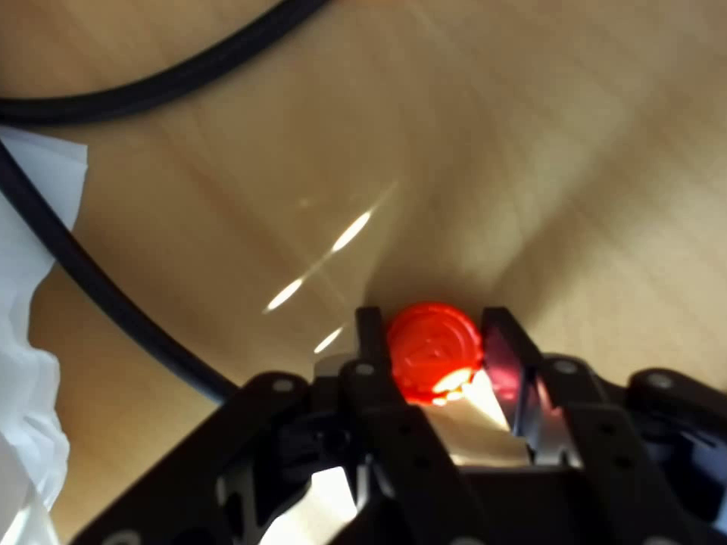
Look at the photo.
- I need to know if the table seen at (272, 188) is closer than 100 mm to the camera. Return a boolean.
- false
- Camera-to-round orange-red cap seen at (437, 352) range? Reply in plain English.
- 161 mm.
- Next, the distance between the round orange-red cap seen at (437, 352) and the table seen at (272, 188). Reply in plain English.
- ~67 mm
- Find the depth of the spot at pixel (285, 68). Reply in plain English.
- The spot at pixel (285, 68) sits about 153 mm away.
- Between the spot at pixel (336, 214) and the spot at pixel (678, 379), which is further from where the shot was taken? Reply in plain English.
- the spot at pixel (336, 214)
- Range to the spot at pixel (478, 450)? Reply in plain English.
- About 178 mm.
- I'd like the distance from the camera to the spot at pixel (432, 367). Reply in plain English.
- Around 161 mm.
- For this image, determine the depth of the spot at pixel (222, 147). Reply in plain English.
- About 156 mm from the camera.
